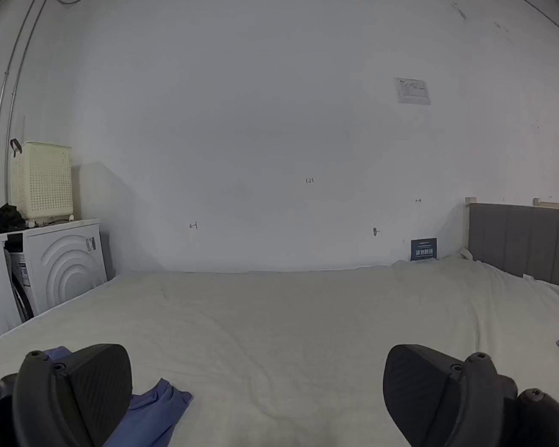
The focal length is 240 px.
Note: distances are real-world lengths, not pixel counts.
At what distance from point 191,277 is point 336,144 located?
1.01m

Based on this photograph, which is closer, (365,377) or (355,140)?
(365,377)

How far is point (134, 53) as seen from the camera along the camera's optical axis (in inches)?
47.11

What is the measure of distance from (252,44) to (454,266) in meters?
1.62

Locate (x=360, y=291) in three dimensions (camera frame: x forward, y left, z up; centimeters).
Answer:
(86.8, -31.0, -25.6)

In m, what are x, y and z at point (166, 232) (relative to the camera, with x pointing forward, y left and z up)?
(1.305, 0.652, -0.053)

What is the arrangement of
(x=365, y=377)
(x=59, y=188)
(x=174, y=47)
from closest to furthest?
(x=365, y=377) < (x=59, y=188) < (x=174, y=47)

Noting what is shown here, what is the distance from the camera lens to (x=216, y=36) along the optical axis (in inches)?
46.29

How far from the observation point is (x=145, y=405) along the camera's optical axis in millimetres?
322

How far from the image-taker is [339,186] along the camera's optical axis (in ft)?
4.07

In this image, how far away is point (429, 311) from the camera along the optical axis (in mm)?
644

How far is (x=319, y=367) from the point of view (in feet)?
1.53

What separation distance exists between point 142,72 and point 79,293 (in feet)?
4.63

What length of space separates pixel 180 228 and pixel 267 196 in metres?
0.52

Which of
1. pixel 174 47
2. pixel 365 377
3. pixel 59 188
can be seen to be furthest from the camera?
pixel 174 47

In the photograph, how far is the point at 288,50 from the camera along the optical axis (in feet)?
3.86

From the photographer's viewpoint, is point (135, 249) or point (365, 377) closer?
point (365, 377)

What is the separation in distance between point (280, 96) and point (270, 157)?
35.3 centimetres

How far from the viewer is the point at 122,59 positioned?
120.3 centimetres

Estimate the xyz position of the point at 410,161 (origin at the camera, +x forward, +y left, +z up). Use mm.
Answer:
(1215, -737, 344)

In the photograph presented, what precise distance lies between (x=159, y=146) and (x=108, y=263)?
2.829 ft

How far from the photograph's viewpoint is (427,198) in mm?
1226

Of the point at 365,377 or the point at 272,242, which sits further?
the point at 272,242
